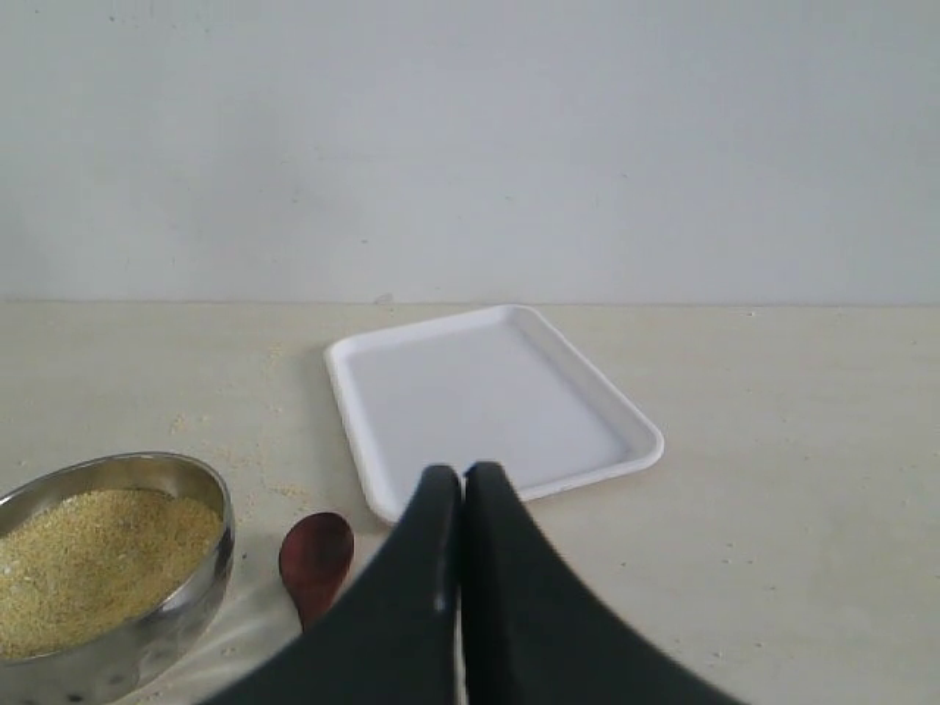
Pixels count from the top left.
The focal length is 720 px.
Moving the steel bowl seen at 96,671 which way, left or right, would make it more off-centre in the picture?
left
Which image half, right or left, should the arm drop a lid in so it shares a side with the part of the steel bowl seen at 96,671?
left
